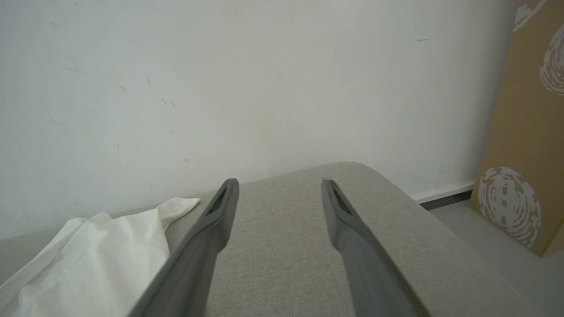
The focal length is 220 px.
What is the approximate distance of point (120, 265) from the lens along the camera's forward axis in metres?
0.317

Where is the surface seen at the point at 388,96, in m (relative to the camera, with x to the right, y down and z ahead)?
(0.300, -0.169, 0.596)

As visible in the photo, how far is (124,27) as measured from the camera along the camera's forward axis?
443mm

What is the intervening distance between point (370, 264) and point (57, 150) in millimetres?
760

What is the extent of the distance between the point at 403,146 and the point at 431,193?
0.256 m

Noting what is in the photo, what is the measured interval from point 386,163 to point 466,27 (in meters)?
0.417

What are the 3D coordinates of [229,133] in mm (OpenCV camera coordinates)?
(-132, -64, 579)

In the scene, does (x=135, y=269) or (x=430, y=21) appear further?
(x=430, y=21)

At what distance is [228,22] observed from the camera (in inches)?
18.37

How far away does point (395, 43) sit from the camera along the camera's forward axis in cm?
53.8

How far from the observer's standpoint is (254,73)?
0.521 m

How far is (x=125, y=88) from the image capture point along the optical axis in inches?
19.50

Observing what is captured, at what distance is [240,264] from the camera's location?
0.938 feet

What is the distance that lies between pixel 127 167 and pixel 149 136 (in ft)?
0.375

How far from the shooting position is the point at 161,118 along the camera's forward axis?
53.7 cm

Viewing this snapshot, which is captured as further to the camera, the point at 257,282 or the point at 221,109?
the point at 221,109
